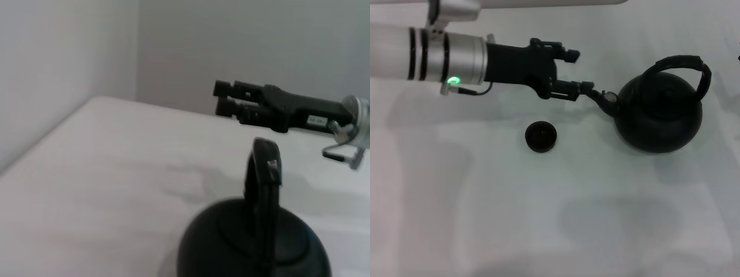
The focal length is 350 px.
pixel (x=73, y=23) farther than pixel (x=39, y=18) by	9.0 cm.
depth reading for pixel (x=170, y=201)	45.2 cm.
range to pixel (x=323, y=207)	47.7 cm.
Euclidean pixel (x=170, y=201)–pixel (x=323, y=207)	20.7 cm.
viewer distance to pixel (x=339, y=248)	41.0 cm.
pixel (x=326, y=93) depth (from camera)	86.2 cm.
